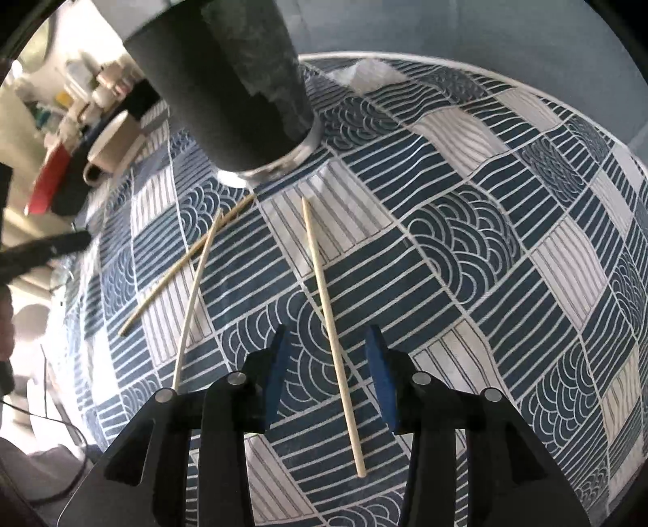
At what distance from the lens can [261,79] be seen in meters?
0.12

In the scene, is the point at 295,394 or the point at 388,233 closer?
the point at 295,394

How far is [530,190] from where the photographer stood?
0.15 meters

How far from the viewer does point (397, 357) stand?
0.09m

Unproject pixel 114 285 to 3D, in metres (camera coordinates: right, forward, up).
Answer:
(-0.235, 0.206, -0.018)

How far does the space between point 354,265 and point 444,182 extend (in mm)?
95

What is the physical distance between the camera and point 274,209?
0.18 metres

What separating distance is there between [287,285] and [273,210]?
0.06 metres

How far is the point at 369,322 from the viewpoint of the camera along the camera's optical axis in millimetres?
144

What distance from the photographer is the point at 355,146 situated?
0.625 feet

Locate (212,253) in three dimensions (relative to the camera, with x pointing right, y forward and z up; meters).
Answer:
(-0.089, 0.185, 0.012)

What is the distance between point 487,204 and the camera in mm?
150

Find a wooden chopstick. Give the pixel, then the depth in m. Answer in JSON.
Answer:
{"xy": [328, 316], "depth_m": 0.148}

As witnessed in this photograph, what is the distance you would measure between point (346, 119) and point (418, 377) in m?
0.22

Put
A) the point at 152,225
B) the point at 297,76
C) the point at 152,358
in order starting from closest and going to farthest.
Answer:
the point at 297,76, the point at 152,358, the point at 152,225

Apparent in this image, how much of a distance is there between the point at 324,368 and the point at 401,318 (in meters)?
0.05

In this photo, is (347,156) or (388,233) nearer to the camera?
(388,233)

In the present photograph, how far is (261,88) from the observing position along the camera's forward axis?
127mm
